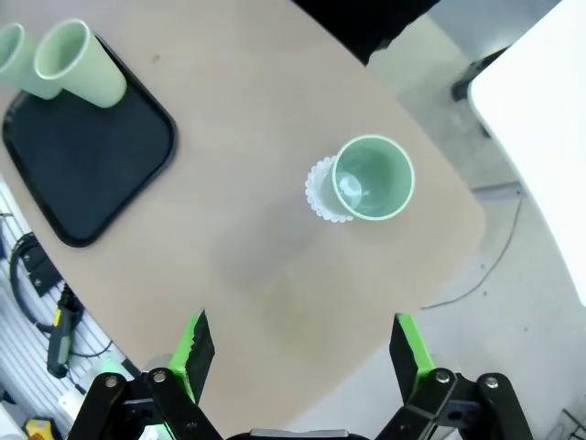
Is the point at (x=107, y=292) at a shallower depth than the point at (x=17, y=277)?
Answer:
yes
Is the point at (x=514, y=376) at a shallower depth than the point at (x=359, y=325)?
Answer:
no
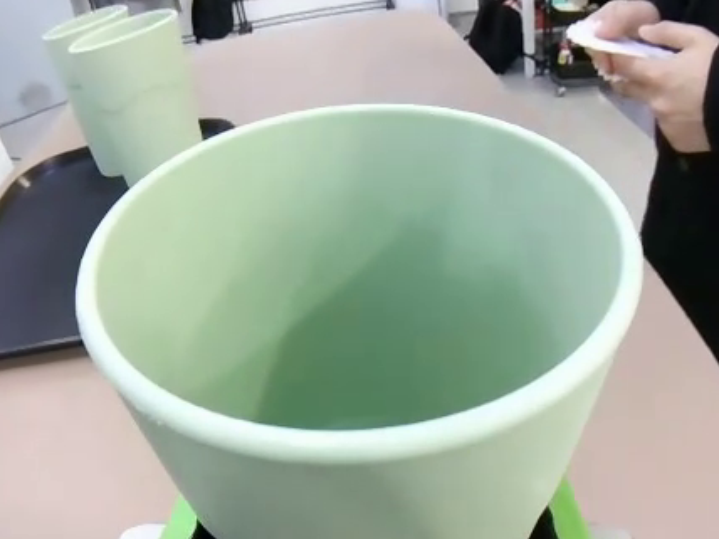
Is the point at (x=259, y=256) at a shallower depth than the point at (x=387, y=487)?
Answer:
no
Is the point at (x=518, y=334) at a shallower depth than the point at (x=31, y=331)?
Answer:
yes
